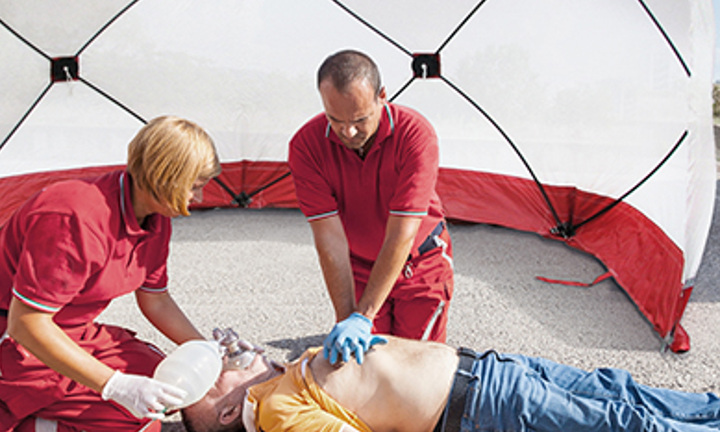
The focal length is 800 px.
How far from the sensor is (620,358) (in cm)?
385

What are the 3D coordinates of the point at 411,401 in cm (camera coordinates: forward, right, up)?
(270, 18, -62)

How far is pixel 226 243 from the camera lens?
6.42 m

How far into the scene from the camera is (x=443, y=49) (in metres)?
6.69

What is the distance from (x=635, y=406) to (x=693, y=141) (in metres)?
1.85

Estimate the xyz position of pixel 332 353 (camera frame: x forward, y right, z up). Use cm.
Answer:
(273, -8, -46)

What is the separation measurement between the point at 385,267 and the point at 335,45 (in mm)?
4286

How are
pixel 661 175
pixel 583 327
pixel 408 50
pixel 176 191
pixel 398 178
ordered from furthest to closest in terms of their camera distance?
pixel 408 50 > pixel 661 175 > pixel 583 327 > pixel 398 178 > pixel 176 191

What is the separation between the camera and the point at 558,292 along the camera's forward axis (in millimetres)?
5022

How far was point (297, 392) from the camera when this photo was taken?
2.76 metres

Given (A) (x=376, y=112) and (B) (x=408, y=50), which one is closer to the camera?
(A) (x=376, y=112)

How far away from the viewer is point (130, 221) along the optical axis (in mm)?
2738

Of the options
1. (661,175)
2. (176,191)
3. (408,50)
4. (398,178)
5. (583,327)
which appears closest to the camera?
(176,191)

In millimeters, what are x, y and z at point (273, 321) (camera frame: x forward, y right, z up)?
(4600, -465, -585)

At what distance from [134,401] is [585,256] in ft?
13.3

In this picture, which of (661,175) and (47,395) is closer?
(47,395)

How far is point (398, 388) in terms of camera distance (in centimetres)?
271

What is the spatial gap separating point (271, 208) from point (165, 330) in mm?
4600

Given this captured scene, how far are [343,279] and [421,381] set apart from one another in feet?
2.36

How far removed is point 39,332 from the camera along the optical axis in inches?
102

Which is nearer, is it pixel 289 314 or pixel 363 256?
pixel 363 256

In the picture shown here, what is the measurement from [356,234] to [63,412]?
133cm

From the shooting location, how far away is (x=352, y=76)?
292 centimetres
